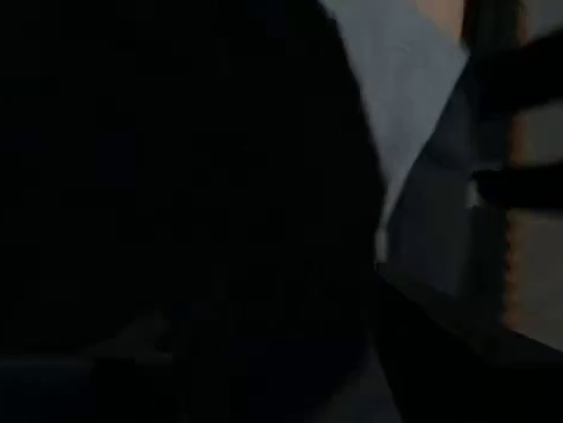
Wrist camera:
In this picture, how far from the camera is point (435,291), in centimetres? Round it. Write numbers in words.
nine centimetres
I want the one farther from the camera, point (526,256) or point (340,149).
point (526,256)
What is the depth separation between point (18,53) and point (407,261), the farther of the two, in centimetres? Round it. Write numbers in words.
five centimetres
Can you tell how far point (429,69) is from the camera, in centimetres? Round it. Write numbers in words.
nineteen centimetres
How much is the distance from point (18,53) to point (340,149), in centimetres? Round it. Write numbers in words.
fourteen centimetres
